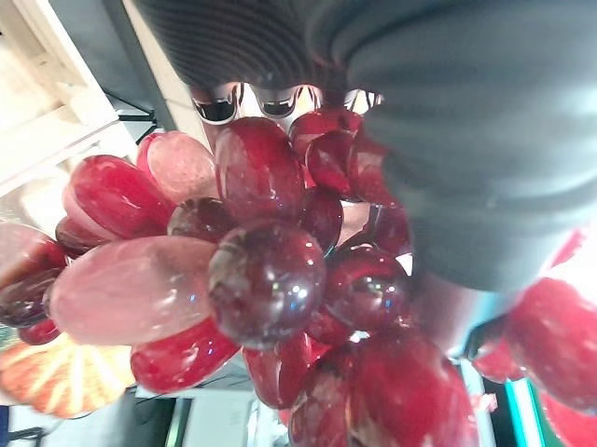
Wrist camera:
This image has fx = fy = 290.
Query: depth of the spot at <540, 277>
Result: The camera is 6.8 cm from the spot at <540, 277>.
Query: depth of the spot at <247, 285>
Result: The camera is 6.5 cm from the spot at <247, 285>.
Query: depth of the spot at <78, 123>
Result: The camera is 33.2 cm from the spot at <78, 123>.
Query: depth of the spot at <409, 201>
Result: The camera is 6.3 cm from the spot at <409, 201>.
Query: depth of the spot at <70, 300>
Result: The camera is 8.0 cm from the spot at <70, 300>.
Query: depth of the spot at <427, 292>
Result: The camera is 7.2 cm from the spot at <427, 292>.
